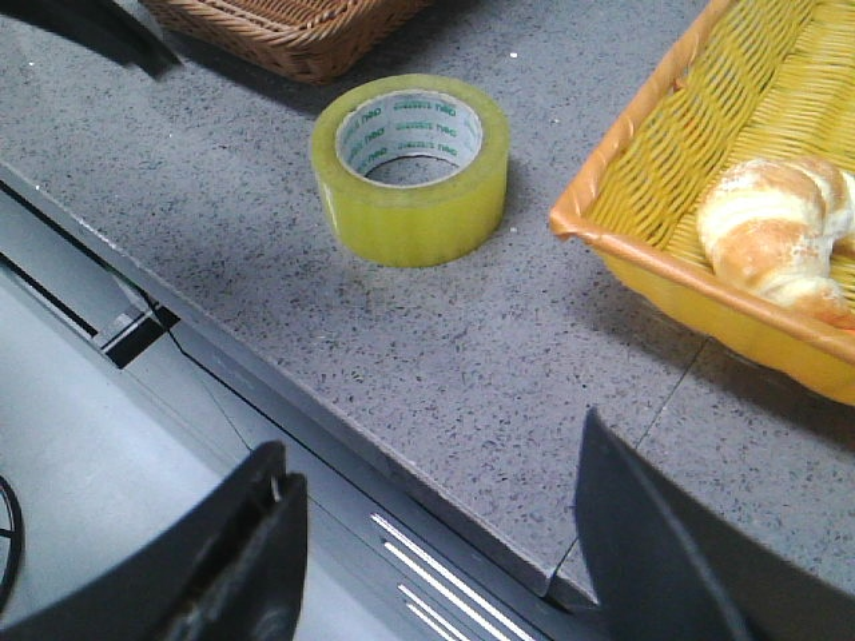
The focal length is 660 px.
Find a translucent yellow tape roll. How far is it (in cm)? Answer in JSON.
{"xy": [390, 119], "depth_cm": 39.8}
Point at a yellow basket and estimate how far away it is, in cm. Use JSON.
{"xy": [758, 79], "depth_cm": 42.1}
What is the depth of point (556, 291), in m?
0.355
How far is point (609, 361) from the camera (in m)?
0.327
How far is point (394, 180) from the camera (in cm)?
41.4
